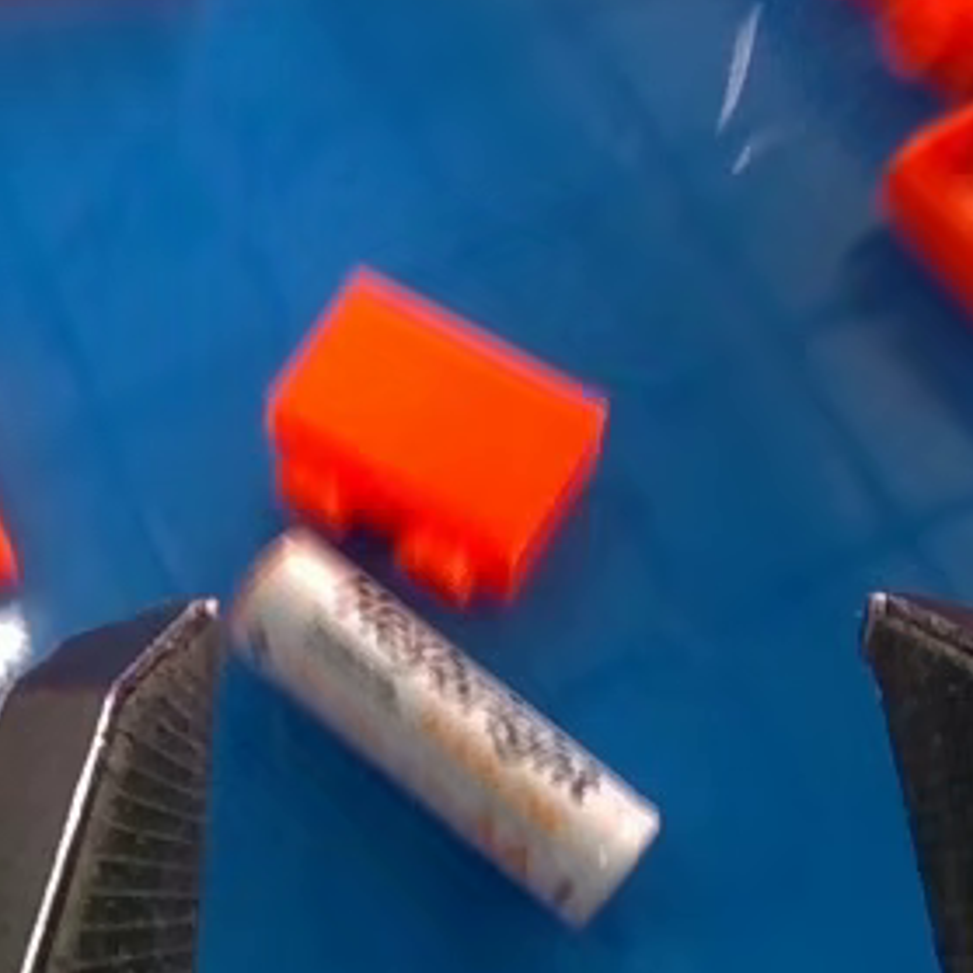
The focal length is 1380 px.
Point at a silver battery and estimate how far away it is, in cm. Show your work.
Location: (326, 632)
Endpoints: (252, 573), (622, 874)
Span in the image = sqrt((622 - 252)^2 + (874 - 573)^2) = 477 px
Real span: about 4.6 cm
Distance = focal length * real span / span in the image = 1380 * 4.6 / 477 = 13.3 cm
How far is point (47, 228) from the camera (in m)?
0.17
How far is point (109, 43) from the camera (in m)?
0.18
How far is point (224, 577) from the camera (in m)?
0.15
